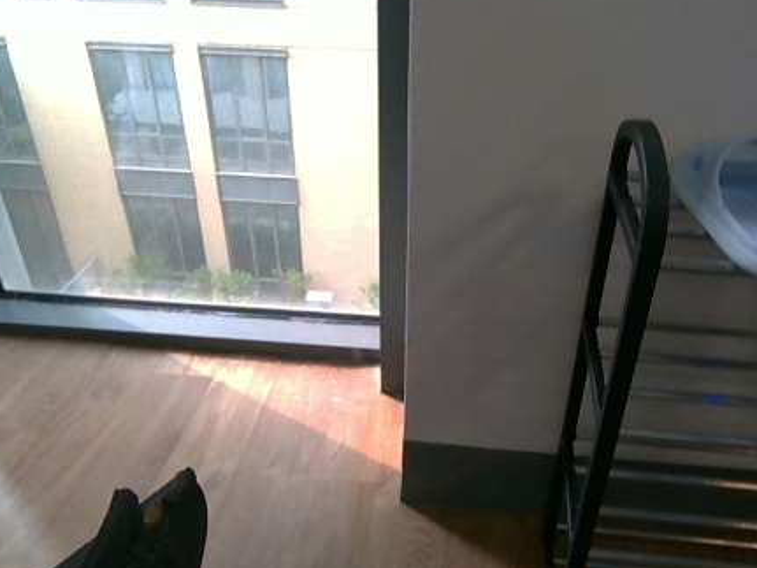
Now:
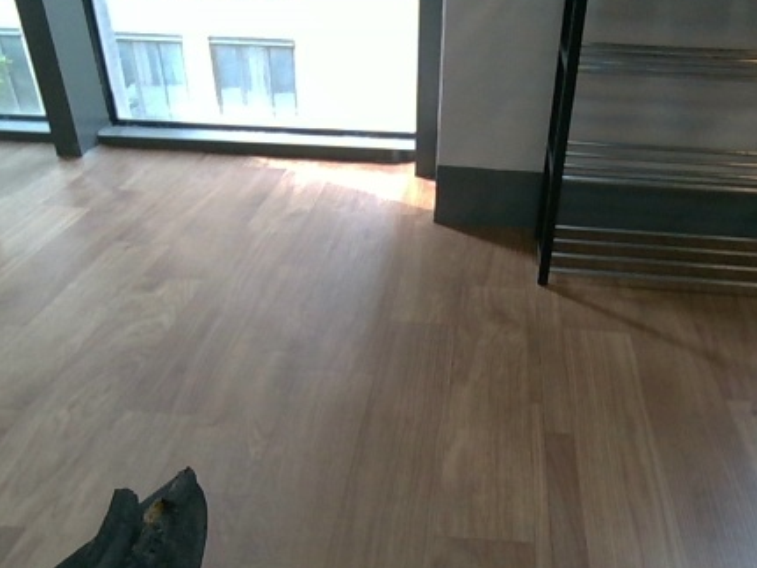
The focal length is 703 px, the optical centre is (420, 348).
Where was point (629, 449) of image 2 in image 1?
hidden
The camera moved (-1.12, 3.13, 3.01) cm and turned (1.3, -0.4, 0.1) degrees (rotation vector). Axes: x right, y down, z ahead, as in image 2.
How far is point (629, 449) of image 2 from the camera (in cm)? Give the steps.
Match in image 1: hidden, so can't triangulate
Estimated depth ≈ 81.3 cm
